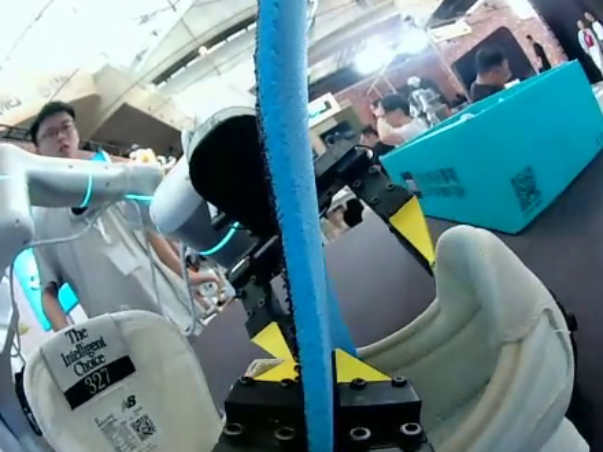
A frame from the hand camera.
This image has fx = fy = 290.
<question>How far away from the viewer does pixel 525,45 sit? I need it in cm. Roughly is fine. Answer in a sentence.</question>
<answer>Measured from the camera, pixel 525,45 is 365 centimetres away.</answer>
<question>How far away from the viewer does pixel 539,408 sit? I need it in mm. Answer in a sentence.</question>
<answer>The camera sees pixel 539,408 at a depth of 53 millimetres.</answer>
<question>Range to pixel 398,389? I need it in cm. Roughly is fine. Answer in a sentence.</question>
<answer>The z-distance from the camera to pixel 398,389 is 7 centimetres.</answer>
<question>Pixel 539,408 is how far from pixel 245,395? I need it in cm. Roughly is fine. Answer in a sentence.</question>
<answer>Measured point to point, pixel 245,395 and pixel 539,408 are 9 centimetres apart.</answer>
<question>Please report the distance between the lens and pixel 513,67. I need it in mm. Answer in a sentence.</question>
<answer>The distance from the camera to pixel 513,67 is 4013 millimetres.</answer>
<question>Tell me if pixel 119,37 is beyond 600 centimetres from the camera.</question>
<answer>No.</answer>
